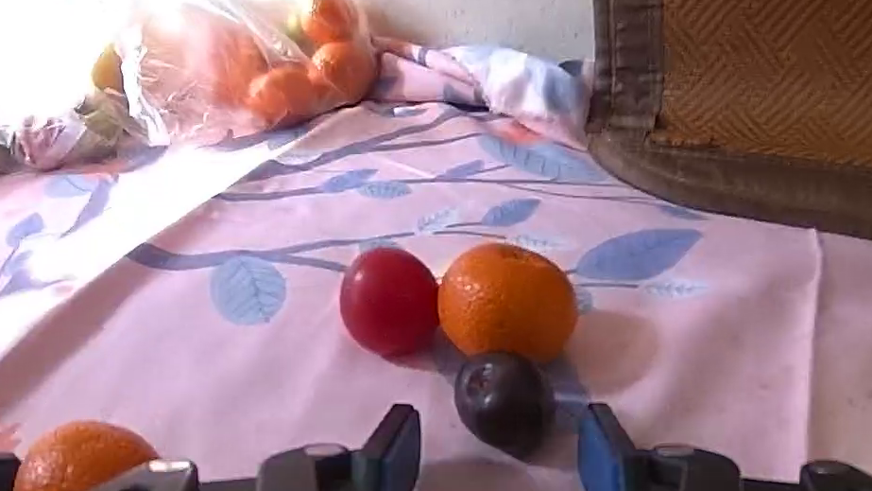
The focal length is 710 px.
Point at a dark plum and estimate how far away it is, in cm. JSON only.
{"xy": [504, 404], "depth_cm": 16.0}
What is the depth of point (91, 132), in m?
0.323
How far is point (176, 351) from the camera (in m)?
0.204
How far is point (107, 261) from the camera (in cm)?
23.8
